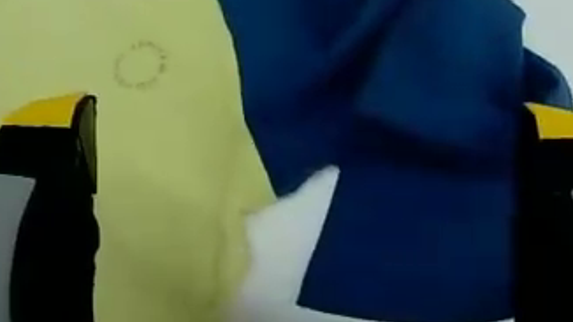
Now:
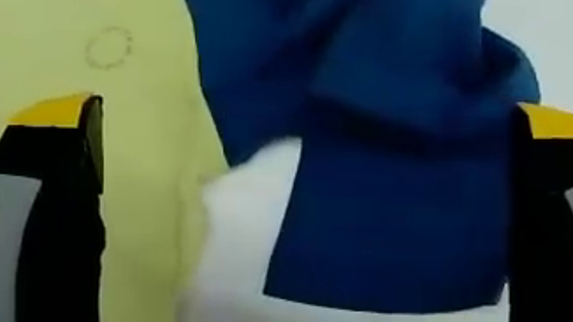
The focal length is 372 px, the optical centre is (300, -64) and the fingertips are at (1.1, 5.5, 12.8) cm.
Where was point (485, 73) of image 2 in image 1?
[525, 92]
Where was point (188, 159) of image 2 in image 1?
[231, 188]
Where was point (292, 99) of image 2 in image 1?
[335, 123]
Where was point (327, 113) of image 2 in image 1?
[370, 133]
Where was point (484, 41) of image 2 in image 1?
[525, 61]
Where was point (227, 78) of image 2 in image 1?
[269, 100]
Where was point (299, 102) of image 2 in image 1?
[342, 125]
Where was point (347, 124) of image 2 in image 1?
[390, 148]
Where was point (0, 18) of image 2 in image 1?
[24, 25]
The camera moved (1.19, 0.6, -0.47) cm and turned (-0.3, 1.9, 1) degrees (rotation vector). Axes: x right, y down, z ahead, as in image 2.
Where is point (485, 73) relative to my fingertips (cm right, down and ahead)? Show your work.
In image 1: (525, 92)
Lens distortion: too large to triangulate
Depth by eye ≈ 14.0 cm
Right of the camera ≈ 8.1 cm
Down from the camera ≈ 5.9 cm
From the fingertips = (right, down, depth) − fingertips = (8.1, 5.9, 14.0) − (1.1, 5.5, 12.8) = (7.0, 0.4, 1.2) cm
Is that point where the fingertips would close? no
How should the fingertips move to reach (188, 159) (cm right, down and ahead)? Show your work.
In image 1: (231, 188)
Lens distortion: too large to triangulate
Depth by eye ≈ 13.8 cm
Right of the camera ≈ -4.9 cm
Down from the camera ≈ 9.8 cm
From the fingertips = (right, down, depth) − fingertips = (-4.9, 9.8, 13.8) − (1.1, 5.5, 12.8) = (-6.0, 4.3, 1.0) cm
Is that point where the fingertips would close? no
